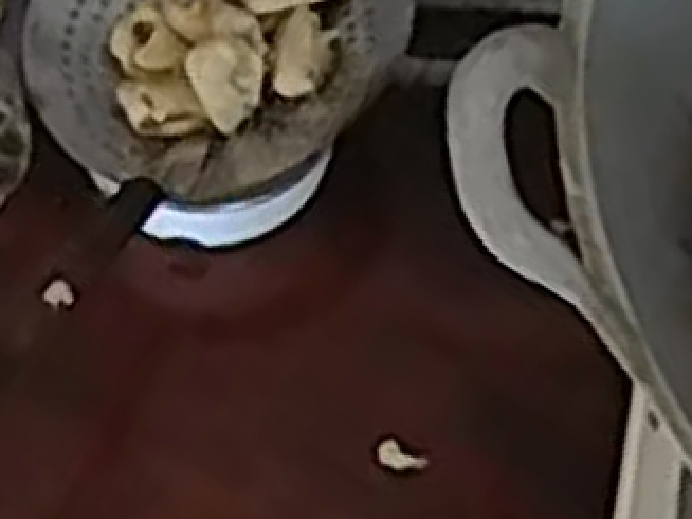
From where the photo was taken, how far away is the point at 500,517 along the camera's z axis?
73.6cm

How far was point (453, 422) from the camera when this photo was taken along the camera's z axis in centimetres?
75.0

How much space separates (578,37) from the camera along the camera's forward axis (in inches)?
19.15

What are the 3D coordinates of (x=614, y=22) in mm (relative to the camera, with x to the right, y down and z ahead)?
(80, -71, 510)

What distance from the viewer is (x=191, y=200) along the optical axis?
740 mm

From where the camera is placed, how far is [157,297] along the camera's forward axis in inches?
31.28

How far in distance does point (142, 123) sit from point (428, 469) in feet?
0.649

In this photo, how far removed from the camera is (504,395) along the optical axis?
751mm

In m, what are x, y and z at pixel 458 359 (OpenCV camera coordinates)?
(0.049, 0.043, 0.756)

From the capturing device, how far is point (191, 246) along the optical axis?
0.785 metres

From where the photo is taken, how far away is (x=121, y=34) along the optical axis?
0.769 m

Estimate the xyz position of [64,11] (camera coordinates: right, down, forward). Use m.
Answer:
(-0.131, -0.115, 0.771)

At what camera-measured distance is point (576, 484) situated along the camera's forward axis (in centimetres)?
74.0
